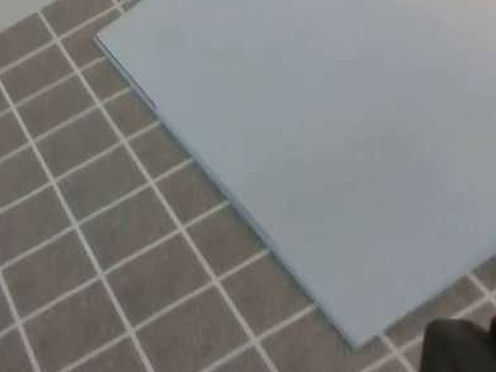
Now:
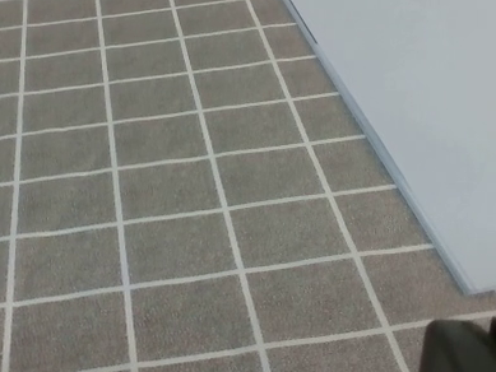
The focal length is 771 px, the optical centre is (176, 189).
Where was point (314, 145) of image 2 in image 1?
[187, 228]
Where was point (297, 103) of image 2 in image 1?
[159, 184]
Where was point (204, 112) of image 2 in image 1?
[80, 225]
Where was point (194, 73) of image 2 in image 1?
[56, 181]
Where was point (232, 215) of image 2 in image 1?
[139, 336]
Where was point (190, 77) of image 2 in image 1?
[54, 186]
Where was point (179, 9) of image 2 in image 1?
[18, 107]
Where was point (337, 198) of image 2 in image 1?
[223, 282]
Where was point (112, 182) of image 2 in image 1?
[22, 339]
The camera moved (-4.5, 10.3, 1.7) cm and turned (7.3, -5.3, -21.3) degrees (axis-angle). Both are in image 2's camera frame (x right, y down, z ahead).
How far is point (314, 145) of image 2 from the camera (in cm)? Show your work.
Same point in image 1: (187, 228)
Lens distortion: small
Corrected for the turn = (187, 228) rotated by (-7.3, 5.3, 21.3) degrees = (224, 341)
Parallax in y = 341 - 145 = 196 px
Pixels from centre = 341 - 189 = 152 px
Depth = (focal length × move down - pixels from centre × move ahead) / parallax = (771 × 10.3 - 152 × 1.7) / 196 = (7941.3 - 258.4) / 196 = 7682.9 / 196 = 39.2 cm
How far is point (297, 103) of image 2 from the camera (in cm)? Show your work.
Same point in image 1: (159, 184)
Lens distortion: small
Corrected for the turn = (159, 184) rotated by (-7.3, 5.3, 21.3) degrees = (214, 288)
Parallax in y = 288 - 103 = 185 px
Pixels from centre = 288 - 189 = 99 px
Depth = (focal length × move down - pixels from centre × move ahead) / parallax = (771 × 10.3 - 99 × 1.7) / 185 = (7941.3 - 168.3) / 185 = 7773 / 185 = 42.0 cm
